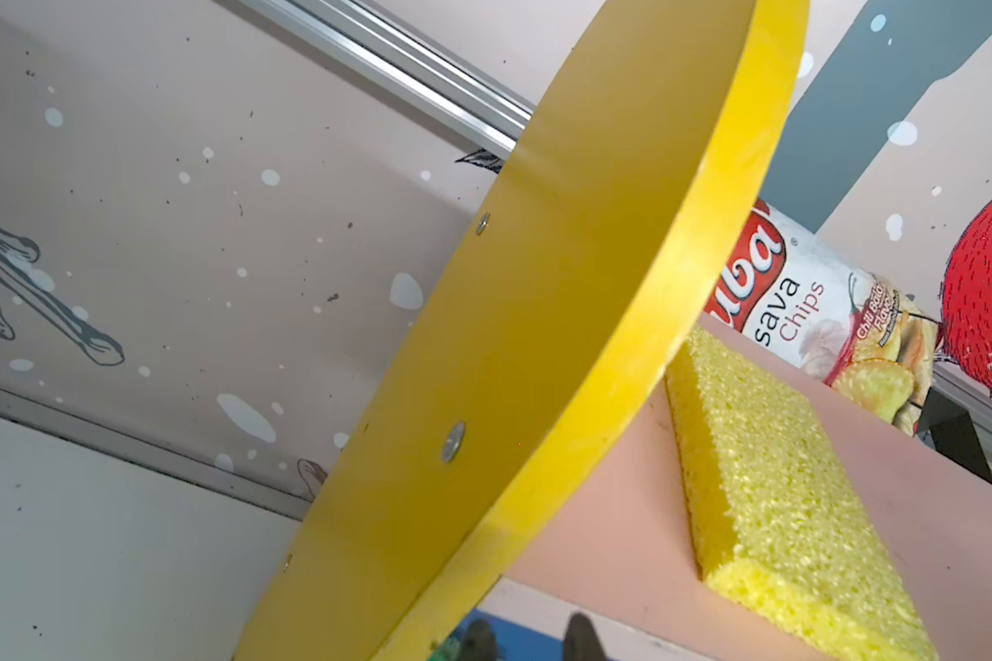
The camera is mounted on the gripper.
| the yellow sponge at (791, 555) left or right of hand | Right |
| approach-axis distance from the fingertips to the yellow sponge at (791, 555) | 0.055 m |
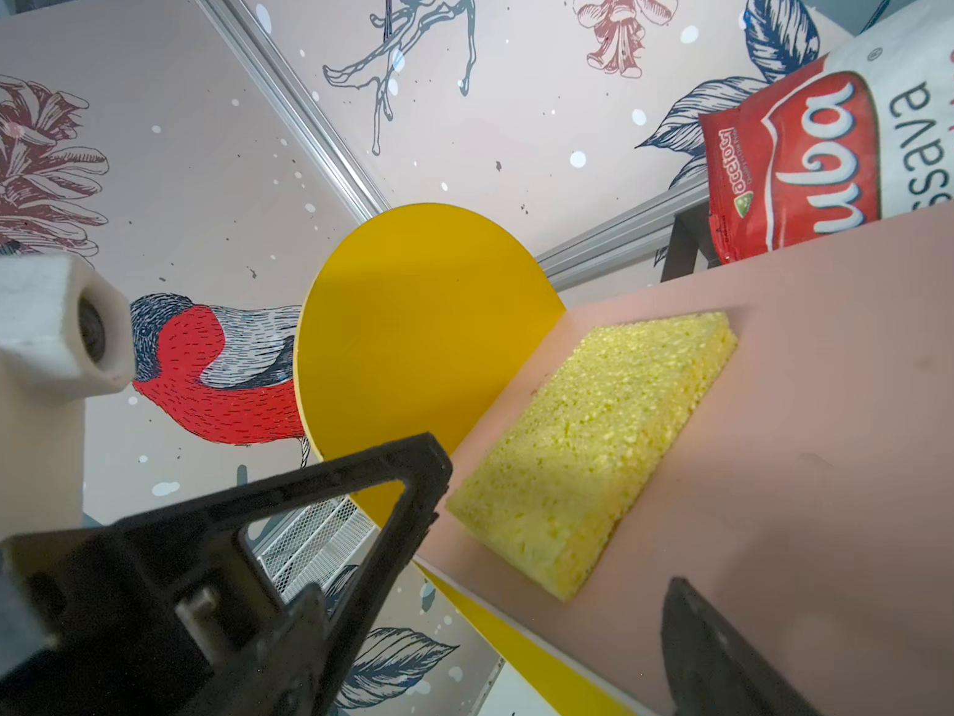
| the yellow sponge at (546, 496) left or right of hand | Right |
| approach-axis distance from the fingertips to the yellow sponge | 0.052 m |
